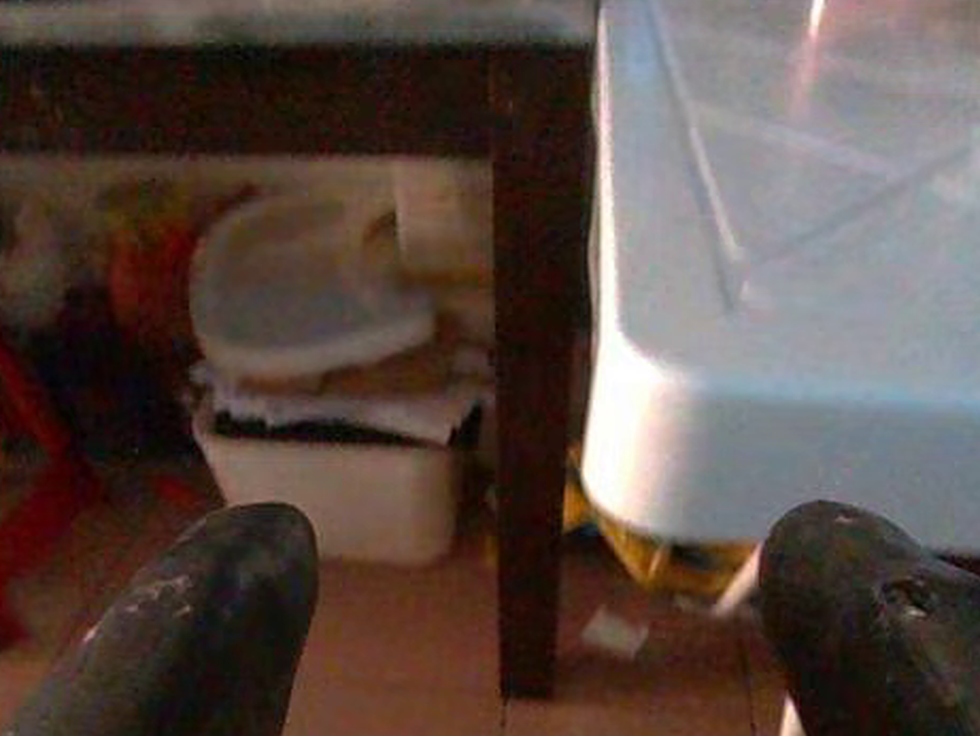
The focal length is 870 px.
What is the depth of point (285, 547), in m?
0.091
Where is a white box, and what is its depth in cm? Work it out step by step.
Location: (381, 503)
Edges: (214, 471), (454, 514)
Apparent span = √((454 − 214)² + (514 − 471)²) = 244 px
Actual span ≈ 29.1 cm
Distance = focal length × actual span ÷ apparent span = 870 × 29.1 ÷ 244 = 103.8 cm
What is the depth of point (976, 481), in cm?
17.9
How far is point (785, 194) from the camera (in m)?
0.251
